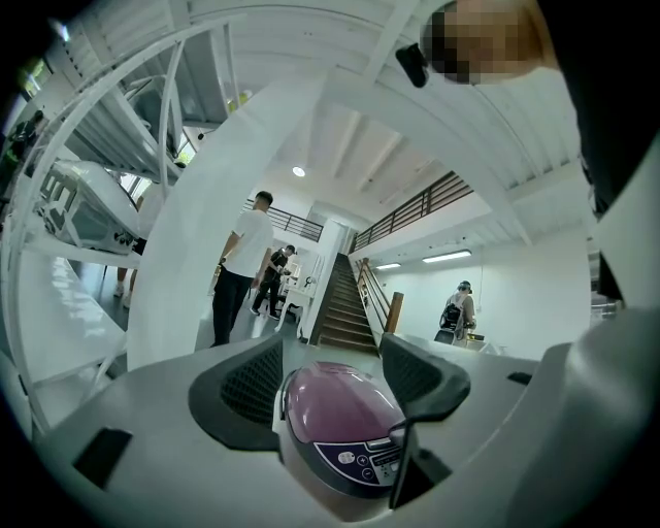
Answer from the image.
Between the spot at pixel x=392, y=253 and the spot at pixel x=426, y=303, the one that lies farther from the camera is the spot at pixel x=392, y=253.
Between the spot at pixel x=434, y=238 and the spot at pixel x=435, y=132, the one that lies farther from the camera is the spot at pixel x=434, y=238.
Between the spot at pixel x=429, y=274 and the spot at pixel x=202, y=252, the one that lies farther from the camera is the spot at pixel x=429, y=274.
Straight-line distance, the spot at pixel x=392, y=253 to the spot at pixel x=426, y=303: 1.61 metres.
